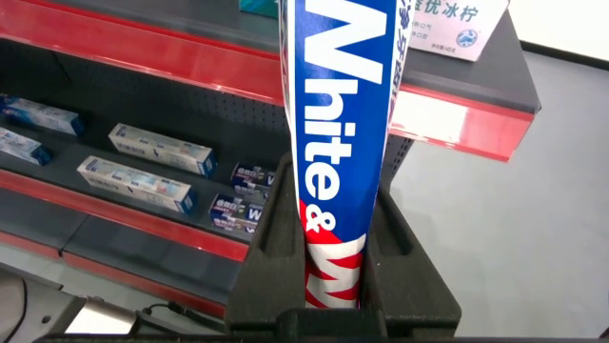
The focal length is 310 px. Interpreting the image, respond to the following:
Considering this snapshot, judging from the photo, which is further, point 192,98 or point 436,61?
point 192,98

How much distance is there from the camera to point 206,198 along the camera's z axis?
728 millimetres

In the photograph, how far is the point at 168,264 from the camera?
100.9cm

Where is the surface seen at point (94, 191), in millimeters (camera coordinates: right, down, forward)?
(-478, 45, 709)

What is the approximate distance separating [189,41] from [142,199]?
1.785 feet

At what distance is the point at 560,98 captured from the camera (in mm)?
1874

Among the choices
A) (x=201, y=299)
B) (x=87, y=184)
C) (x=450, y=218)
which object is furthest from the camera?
(x=450, y=218)

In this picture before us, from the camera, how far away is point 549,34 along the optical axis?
228.3cm

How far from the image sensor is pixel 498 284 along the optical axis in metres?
1.194

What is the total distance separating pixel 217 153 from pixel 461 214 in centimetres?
109.2

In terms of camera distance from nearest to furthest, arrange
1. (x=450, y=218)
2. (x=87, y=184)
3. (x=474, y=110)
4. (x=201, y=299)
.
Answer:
(x=474, y=110) → (x=87, y=184) → (x=201, y=299) → (x=450, y=218)

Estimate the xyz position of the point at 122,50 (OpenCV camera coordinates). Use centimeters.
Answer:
(-16.5, -11.0, 28.2)

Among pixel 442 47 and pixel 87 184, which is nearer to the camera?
pixel 442 47

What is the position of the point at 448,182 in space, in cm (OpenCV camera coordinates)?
(67.1, 5.1, 143.7)

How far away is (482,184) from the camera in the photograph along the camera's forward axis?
4.762 ft

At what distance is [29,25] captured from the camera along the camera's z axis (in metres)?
0.286

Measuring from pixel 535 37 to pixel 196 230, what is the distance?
2.807 meters

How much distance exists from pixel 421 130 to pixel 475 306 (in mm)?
1162

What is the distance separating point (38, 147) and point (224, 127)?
426mm

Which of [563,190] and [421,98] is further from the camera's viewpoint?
[563,190]

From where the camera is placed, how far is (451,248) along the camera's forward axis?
49.64 inches

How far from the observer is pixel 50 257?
1102mm

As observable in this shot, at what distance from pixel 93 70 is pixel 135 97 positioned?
132mm
